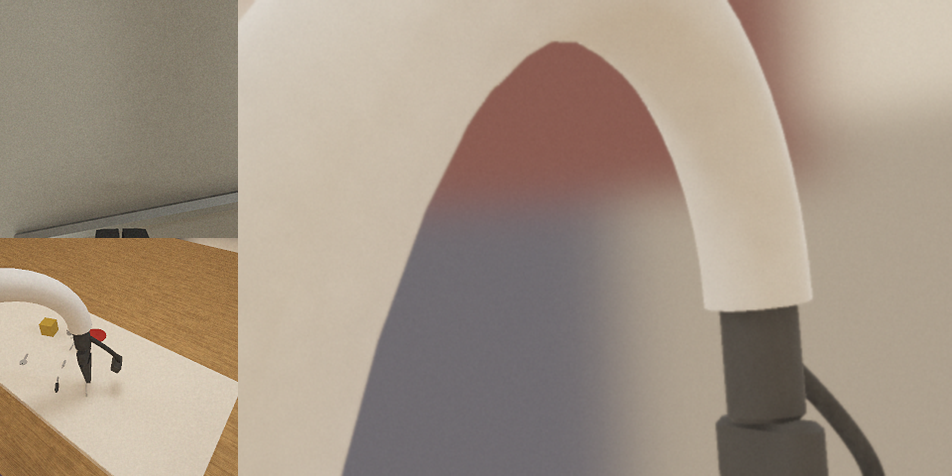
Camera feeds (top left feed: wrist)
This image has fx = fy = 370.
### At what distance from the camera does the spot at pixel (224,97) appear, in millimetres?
It's roughly 110 millimetres from the lens.

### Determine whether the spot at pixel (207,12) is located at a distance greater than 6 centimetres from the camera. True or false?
true

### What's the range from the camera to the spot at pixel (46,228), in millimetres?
About 128 millimetres from the camera.

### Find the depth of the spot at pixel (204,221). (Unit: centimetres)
13.3 centimetres or so.

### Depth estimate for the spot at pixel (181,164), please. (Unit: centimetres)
Its depth is about 12.1 centimetres.

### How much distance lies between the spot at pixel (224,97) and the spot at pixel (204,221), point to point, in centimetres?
Around 4.8 centimetres.

